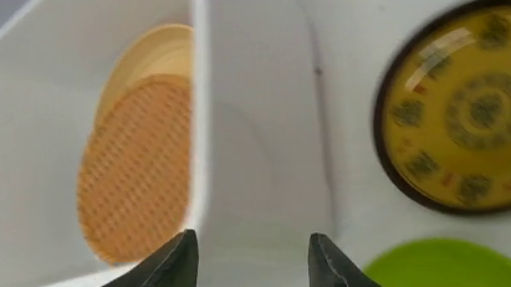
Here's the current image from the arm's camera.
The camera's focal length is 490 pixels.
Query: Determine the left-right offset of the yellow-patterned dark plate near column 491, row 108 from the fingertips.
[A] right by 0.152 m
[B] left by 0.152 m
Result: A
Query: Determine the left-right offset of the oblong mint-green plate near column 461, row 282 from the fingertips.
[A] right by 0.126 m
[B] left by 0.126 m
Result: A
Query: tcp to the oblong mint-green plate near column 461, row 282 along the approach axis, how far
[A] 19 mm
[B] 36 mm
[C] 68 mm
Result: C
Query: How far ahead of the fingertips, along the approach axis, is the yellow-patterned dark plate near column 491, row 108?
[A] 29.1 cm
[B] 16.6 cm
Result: B
